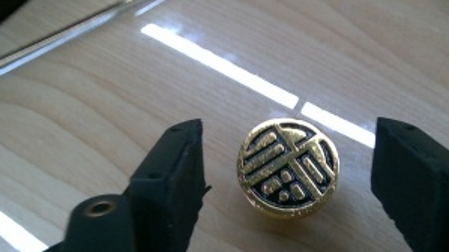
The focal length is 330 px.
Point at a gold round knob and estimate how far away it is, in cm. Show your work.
Position in the image: (289, 156)
Edges: (238, 168), (338, 168)
Span in pixels = 338 - 238 = 100 px
True span ~ 2.7 cm
Depth = focal length * true span / span in pixels = 330 * 2.7 / 100 = 8.9 cm
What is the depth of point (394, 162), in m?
0.087
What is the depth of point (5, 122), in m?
0.147
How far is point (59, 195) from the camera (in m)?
0.132
